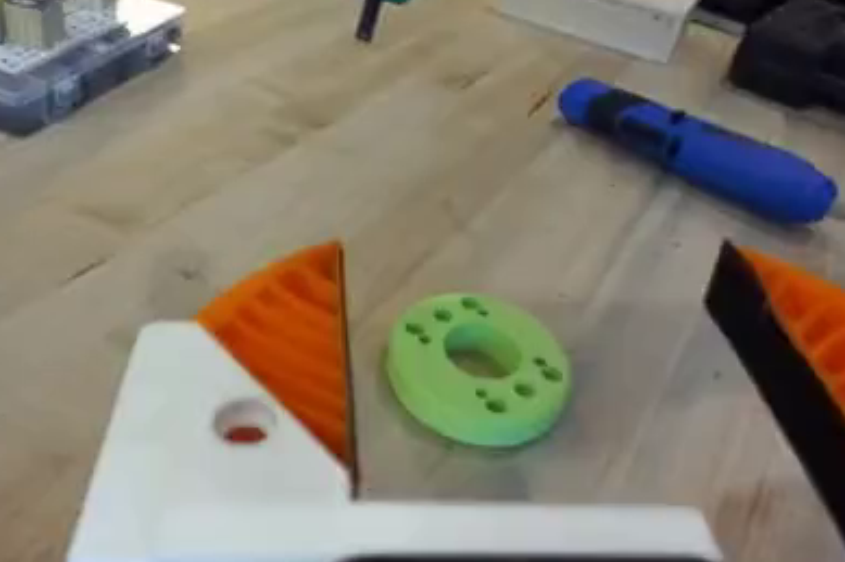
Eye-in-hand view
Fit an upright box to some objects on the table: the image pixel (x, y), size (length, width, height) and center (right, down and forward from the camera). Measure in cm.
1. green plastic ring: [474, 369]; [8.4, 8.1, 2.6]; [2.3, 4.6, 38.7] cm

